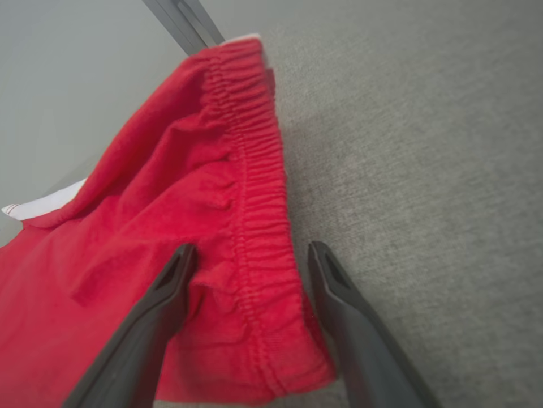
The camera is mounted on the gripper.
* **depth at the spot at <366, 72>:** 13.7 centimeters
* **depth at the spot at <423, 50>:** 12.6 centimeters
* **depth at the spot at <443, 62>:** 11.7 centimeters
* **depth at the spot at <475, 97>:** 10.2 centimeters
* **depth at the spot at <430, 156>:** 9.8 centimeters
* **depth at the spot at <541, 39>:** 10.1 centimeters
